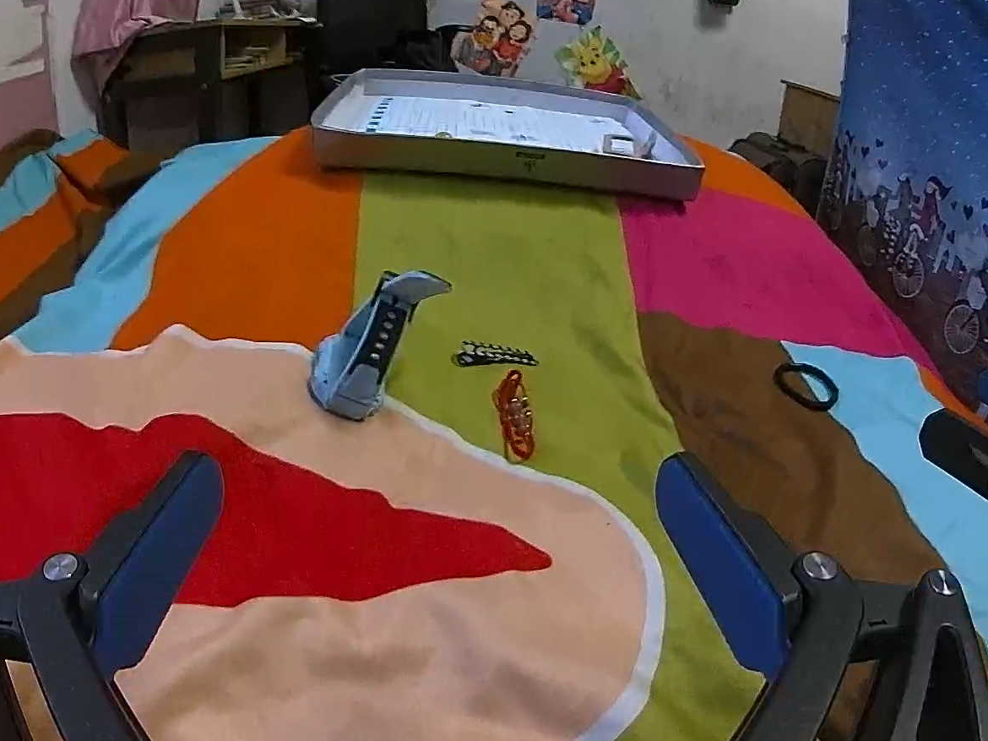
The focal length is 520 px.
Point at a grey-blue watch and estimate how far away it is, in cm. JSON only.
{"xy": [365, 349], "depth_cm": 26.4}
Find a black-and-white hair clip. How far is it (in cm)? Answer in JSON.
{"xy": [493, 355], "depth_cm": 34.0}
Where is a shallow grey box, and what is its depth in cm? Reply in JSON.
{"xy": [508, 159], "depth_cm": 40.1}
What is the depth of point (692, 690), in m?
0.146
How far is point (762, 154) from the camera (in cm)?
128.0
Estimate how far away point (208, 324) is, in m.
0.316
